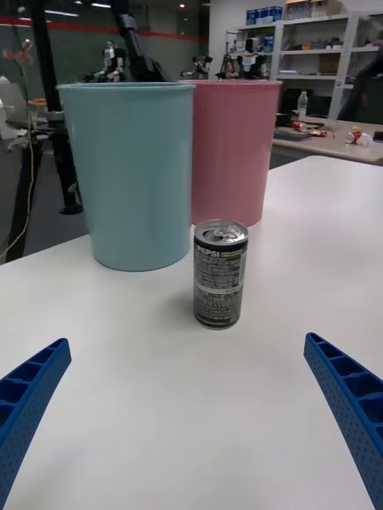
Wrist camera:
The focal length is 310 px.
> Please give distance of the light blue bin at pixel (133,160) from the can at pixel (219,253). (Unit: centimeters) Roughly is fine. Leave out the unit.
15
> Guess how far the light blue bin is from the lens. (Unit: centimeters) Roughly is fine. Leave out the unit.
35
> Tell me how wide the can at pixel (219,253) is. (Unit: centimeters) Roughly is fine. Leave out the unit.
5
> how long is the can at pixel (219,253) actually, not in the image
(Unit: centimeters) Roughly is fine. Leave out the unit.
11
